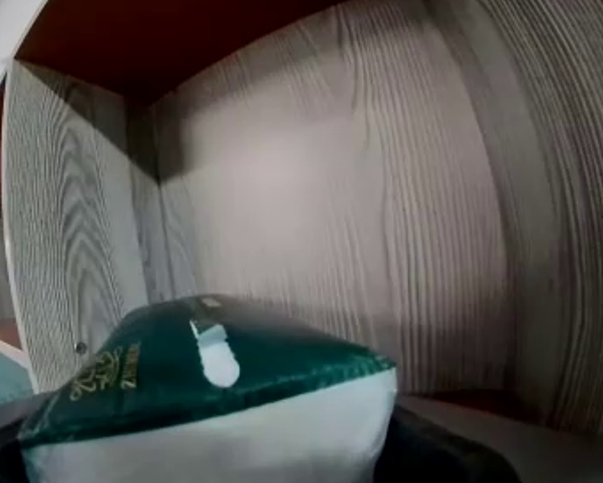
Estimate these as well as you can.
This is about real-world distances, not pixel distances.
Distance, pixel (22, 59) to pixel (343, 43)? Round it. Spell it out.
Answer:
twenty-two centimetres
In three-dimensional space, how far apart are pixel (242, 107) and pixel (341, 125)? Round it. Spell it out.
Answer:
eight centimetres
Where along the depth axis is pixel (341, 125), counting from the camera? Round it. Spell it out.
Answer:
seventeen centimetres
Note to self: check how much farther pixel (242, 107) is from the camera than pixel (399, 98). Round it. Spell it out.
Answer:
three centimetres
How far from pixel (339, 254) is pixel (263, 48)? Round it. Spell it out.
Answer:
sixteen centimetres
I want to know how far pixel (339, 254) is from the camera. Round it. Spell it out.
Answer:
seventeen centimetres
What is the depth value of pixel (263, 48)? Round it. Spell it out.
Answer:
eighteen centimetres
